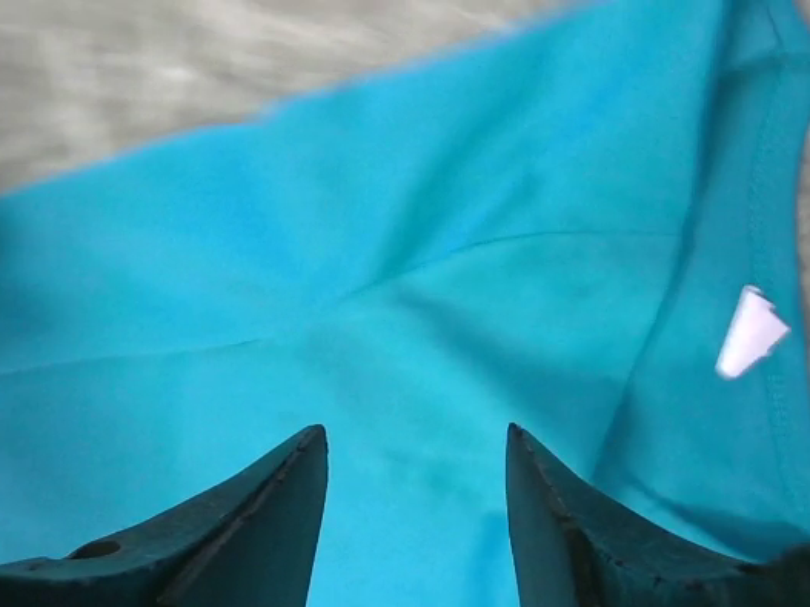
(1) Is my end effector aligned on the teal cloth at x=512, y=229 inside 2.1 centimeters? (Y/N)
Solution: N
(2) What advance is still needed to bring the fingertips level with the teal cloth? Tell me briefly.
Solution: Looks like 10.7 centimeters.
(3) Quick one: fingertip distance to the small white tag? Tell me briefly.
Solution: 13.2 centimeters, roughly.
